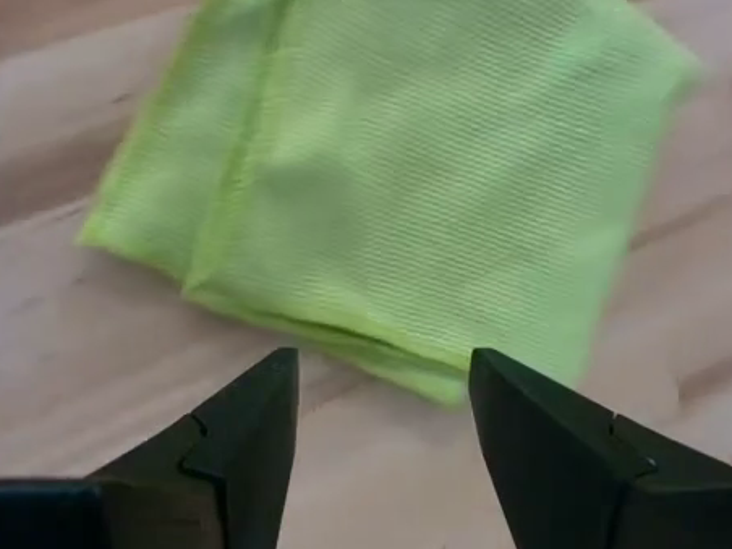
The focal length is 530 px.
Measured from the camera, the point at [525, 342] is 20.6 cm away.
The depth of the point at [7, 188] is 15.7 cm.
A string stretched from the point at [525, 342] to the point at [235, 365] would measure 11.1 cm.
The distance from the point at [214, 89] to the point at [442, 491] is 17.8 cm.
Measured from the camera, the point at [530, 55] is 19.5 cm away.
In the comparison between the point at [556, 531] and the point at [442, 491], the closer to the camera is the point at [556, 531].
The distance between the lens and the point at [214, 89] is 17.0 cm.
